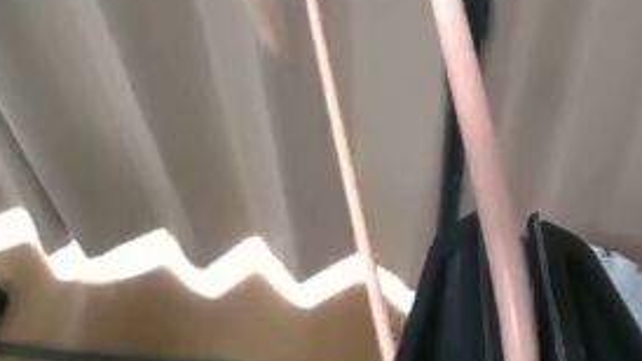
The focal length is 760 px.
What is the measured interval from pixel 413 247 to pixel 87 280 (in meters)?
0.523

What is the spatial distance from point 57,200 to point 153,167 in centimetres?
17.3

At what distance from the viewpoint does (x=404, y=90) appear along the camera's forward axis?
3.276 ft

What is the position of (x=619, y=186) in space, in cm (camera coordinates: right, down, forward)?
(43.9, 0.6, 108.5)

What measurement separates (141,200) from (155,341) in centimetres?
21.8

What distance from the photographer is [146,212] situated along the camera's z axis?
1.267 meters

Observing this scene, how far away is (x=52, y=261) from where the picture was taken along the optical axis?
1314 mm

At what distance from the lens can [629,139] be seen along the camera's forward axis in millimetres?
1013

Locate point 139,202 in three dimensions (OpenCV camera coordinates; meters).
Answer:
(-0.274, 0.039, 1.249)

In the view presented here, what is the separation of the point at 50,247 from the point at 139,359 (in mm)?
254

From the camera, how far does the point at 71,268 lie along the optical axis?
1.304 meters

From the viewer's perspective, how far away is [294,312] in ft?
4.050

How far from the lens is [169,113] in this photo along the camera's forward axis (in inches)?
40.77

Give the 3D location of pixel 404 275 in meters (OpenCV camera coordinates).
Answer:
(0.142, 0.162, 1.297)

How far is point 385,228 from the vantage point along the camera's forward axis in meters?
1.213

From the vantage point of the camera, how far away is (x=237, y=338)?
1216mm

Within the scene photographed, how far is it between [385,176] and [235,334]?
0.347 m

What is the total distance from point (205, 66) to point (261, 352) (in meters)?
0.452
